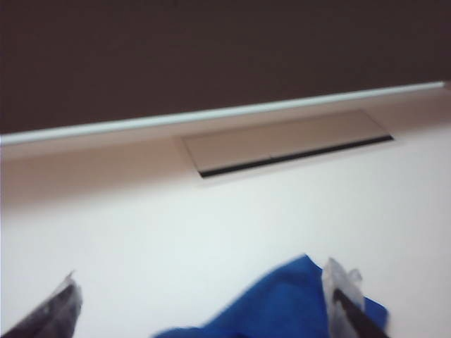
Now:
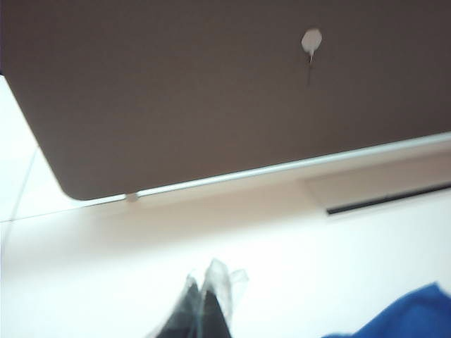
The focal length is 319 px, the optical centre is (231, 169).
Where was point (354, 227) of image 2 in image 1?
[229, 191]
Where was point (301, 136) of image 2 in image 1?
[175, 81]
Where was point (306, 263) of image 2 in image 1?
[162, 236]
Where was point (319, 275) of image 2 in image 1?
[175, 252]
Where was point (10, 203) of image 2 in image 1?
out of view
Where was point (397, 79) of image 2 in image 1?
[287, 18]
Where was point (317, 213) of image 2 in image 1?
[190, 175]
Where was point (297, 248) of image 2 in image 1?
[155, 218]
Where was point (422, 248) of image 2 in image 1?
[300, 215]
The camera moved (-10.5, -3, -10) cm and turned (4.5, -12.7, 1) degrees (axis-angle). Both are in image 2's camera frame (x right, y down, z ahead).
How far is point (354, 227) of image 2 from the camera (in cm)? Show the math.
In image 1: (229, 191)
Lens distortion: small
With the camera's turn undone = (229, 191) rotated by (-4.5, 12.7, -1) degrees = (302, 217)
Parallax in x = 302 − 354 = -52 px
Pixels from centre = 302 − 231 = 71 px
Depth = (focal length × move right − pixels from centre × move ahead) / parallax = (319 × (-10.5) − 71 × (-10)) / (-52) = (-3349.5 − (-710)) / (-52) = -2639.5 / (-52) = 50.8 cm
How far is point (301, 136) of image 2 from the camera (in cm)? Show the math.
In image 1: (175, 81)
Lens distortion: small
With the camera's turn undone = (175, 81) rotated by (-4.5, 12.7, -1) degrees = (245, 109)
Parallax in x = 245 − 301 = -56 px
Pixels from centre = 245 − 231 = 14 px
Depth = (focal length × move right − pixels from centre × move ahead) / parallax = (319 × (-10.5) − 14 × (-10)) / (-56) = (-3349.5 − (-140)) / (-56) = -3209.5 / (-56) = 57.3 cm
